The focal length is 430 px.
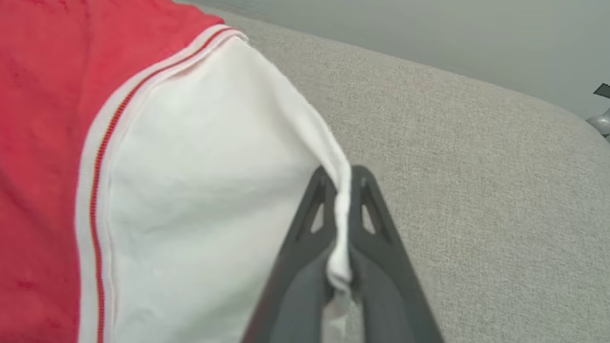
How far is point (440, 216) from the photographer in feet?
0.99

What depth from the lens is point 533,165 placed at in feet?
1.16

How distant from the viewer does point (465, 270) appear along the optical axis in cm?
28.3

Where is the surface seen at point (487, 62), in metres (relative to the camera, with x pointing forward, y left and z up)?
(0.555, -0.244, 0.145)

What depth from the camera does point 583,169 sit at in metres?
0.37

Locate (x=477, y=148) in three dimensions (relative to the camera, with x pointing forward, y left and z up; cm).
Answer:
(34.8, -14.2, 1.9)

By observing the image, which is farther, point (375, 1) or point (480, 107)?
point (375, 1)

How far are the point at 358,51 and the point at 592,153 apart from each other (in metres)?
0.24

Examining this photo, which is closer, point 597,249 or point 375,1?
point 597,249

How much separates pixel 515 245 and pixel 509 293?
3.8cm

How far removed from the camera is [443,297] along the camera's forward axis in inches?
10.62

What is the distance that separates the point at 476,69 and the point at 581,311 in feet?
1.21

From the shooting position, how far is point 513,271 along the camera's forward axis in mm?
291

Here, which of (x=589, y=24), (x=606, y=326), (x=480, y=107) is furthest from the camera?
(x=589, y=24)

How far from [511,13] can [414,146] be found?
0.28m

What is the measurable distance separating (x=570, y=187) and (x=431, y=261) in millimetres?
161

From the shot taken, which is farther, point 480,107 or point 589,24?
point 589,24

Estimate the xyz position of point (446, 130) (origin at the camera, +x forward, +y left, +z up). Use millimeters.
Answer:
(350, -117, 34)

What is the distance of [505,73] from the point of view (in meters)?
0.56

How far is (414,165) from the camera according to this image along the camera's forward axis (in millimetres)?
320

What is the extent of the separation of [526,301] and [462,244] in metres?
0.05

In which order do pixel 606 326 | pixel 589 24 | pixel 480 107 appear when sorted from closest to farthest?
pixel 606 326, pixel 480 107, pixel 589 24

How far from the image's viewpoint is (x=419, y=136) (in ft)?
1.12
